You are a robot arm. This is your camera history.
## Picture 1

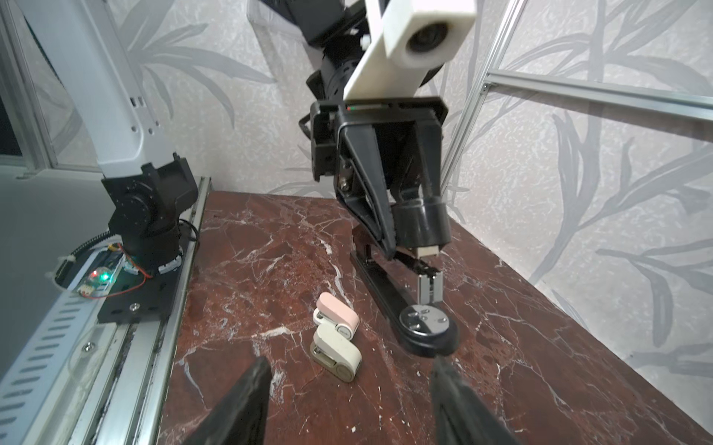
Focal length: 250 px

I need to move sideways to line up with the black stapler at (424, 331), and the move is 4 cm to the right.
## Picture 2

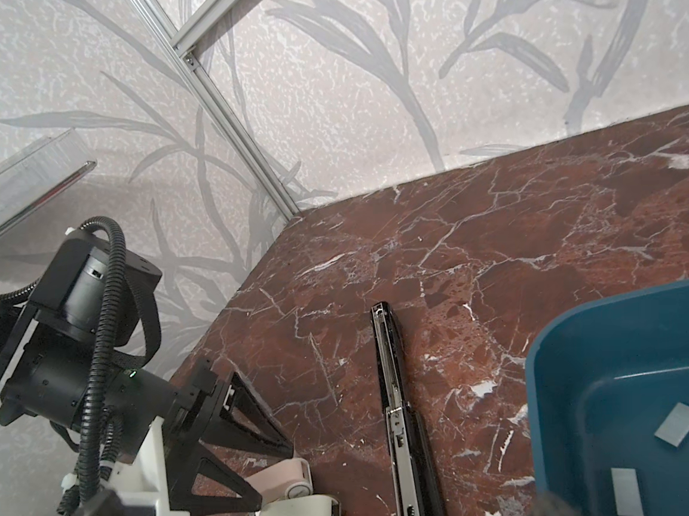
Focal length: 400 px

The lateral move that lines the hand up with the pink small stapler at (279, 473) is 3 cm to the left.
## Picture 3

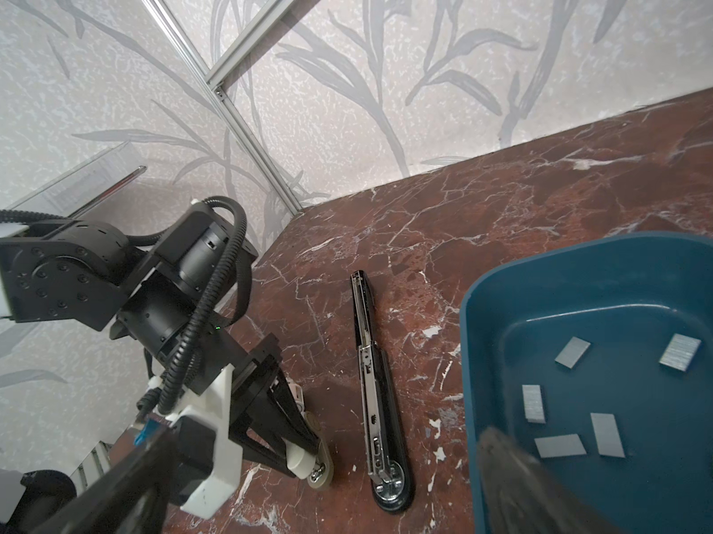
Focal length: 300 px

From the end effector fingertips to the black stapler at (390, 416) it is 22 cm.
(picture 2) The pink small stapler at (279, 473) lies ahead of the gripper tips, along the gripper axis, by 19 cm.
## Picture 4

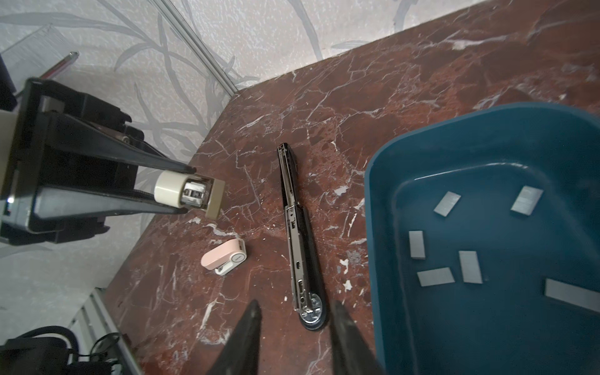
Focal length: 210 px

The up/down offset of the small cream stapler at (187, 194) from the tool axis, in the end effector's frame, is 2 cm up.
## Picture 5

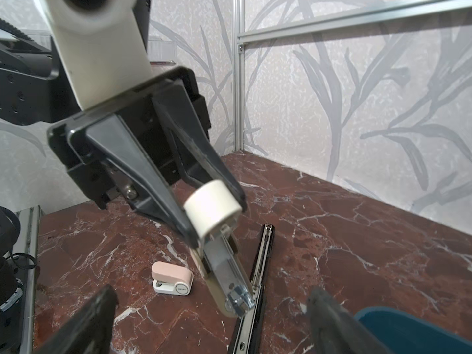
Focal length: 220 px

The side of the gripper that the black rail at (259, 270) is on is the right.
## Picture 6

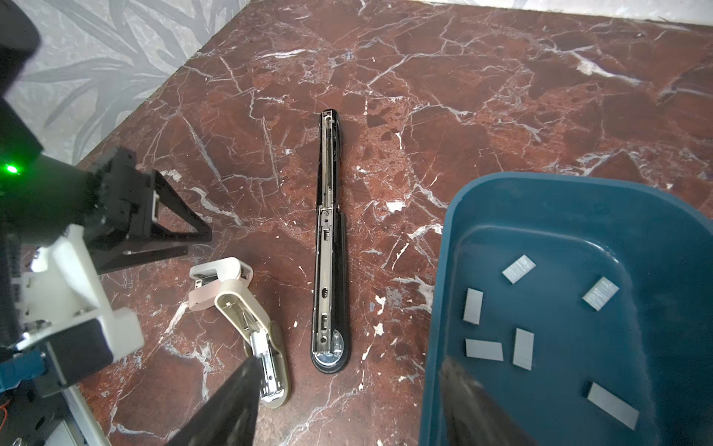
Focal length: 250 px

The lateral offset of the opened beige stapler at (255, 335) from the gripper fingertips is 8 cm to the left.
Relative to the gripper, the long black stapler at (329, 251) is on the left.
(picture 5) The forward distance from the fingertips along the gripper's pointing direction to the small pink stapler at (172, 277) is 18 cm.
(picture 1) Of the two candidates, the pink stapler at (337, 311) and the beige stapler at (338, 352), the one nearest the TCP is the beige stapler.
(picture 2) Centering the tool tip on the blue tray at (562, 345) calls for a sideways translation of 17 cm to the right.
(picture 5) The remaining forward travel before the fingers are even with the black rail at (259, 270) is 19 cm.
